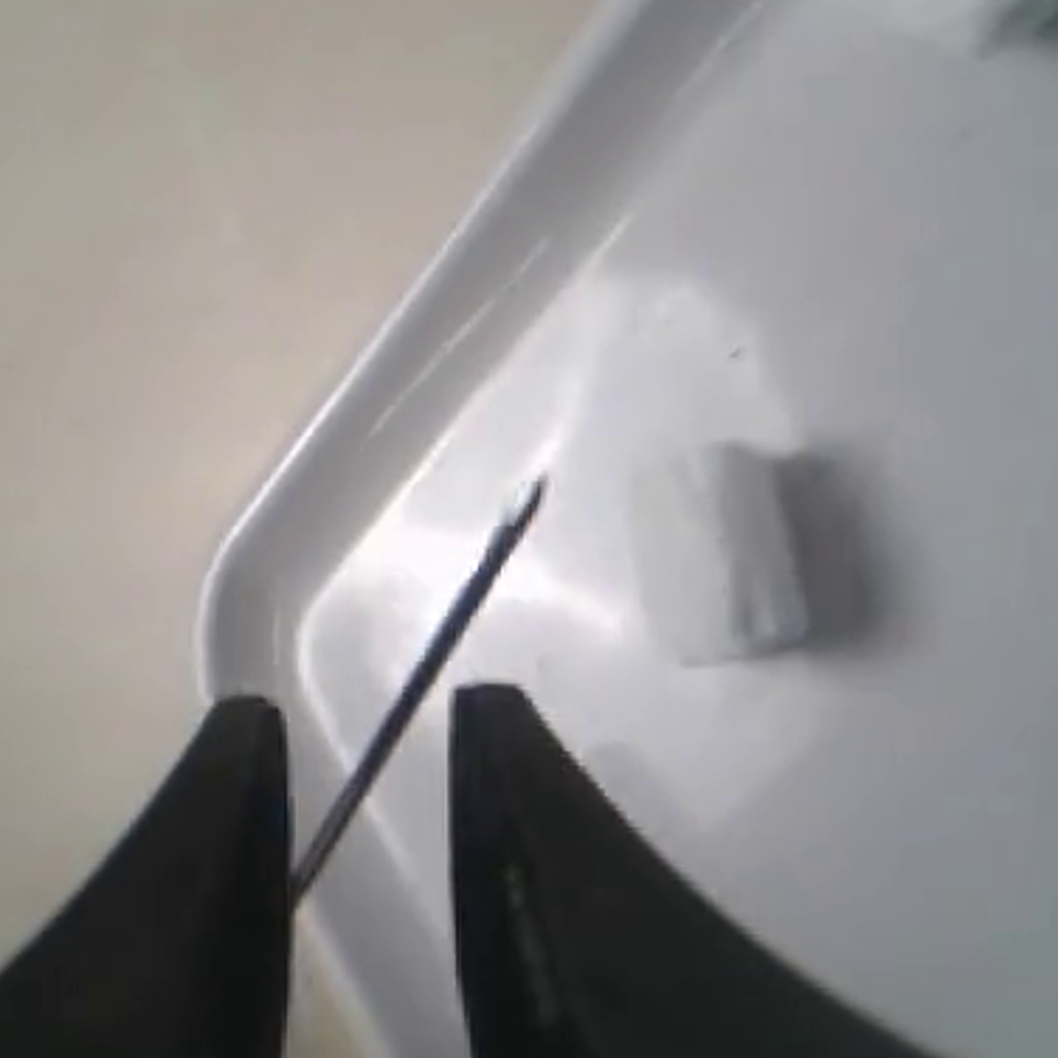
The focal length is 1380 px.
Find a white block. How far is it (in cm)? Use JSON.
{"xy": [710, 524], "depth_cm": 17.7}
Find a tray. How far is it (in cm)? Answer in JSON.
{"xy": [955, 282], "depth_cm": 17.0}
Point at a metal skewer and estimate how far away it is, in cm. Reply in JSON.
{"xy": [510, 530], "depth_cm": 21.7}
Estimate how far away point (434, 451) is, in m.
0.229
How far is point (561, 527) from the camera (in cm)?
21.0
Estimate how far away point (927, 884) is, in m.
0.169
